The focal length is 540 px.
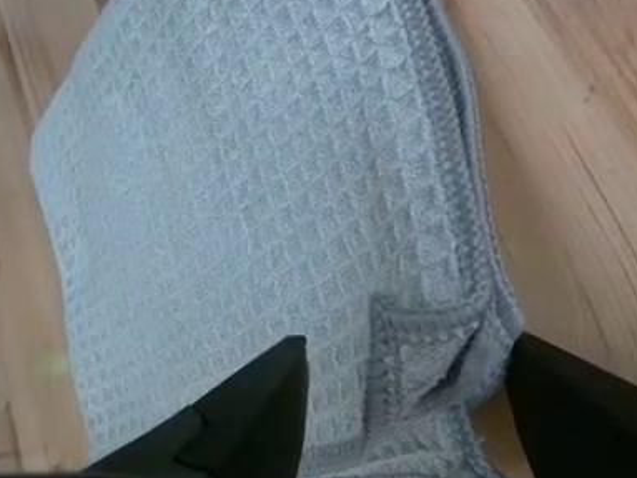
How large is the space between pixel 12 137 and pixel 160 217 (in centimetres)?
17.5

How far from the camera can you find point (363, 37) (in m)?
0.116

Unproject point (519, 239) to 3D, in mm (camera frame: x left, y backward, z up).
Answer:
(-37, -97, 0)

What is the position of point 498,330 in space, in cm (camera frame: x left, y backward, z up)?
(-3.3, -9.6, -1.7)

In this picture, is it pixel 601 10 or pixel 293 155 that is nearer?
pixel 601 10

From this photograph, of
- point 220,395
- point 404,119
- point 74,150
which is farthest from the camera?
point 74,150

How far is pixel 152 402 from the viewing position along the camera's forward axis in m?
0.185

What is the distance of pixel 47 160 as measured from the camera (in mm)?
242

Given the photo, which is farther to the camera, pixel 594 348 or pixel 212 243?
pixel 212 243

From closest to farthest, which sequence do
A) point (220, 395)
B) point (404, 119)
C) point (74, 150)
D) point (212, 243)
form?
point (220, 395)
point (404, 119)
point (212, 243)
point (74, 150)

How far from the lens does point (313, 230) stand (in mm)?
127

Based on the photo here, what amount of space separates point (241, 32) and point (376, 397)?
0.097 m

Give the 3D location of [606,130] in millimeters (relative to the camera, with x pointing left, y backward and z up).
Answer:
(-48, -87, 18)

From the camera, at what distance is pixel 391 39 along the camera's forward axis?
0.111m

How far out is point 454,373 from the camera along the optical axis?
0.102 m

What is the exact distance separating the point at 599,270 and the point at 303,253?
0.066 meters

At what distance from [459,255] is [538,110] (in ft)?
0.096

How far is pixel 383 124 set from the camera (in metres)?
0.112

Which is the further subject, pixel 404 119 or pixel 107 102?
pixel 107 102

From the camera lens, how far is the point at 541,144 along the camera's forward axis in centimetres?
9.5

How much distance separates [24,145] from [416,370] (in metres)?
0.260

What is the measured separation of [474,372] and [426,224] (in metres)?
0.030

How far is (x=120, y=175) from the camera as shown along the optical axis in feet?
0.631
